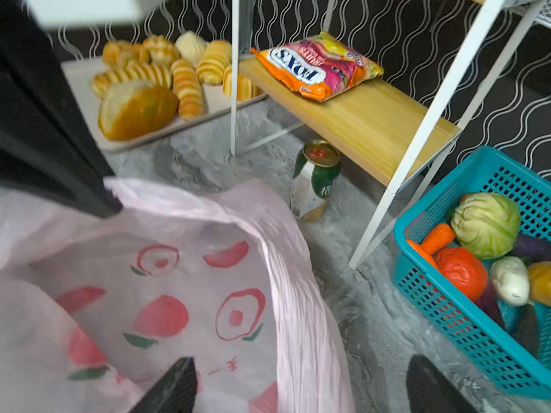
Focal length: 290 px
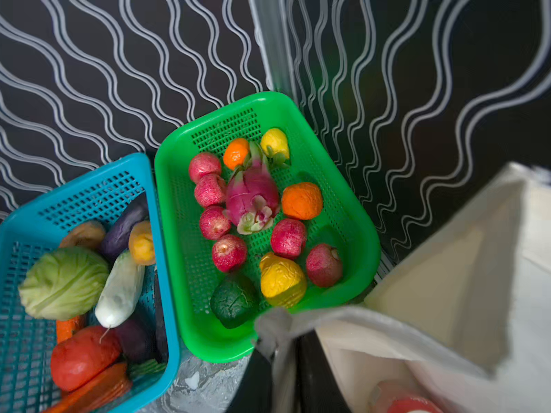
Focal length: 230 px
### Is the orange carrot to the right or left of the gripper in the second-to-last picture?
right

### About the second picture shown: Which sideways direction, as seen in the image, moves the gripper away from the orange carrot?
right

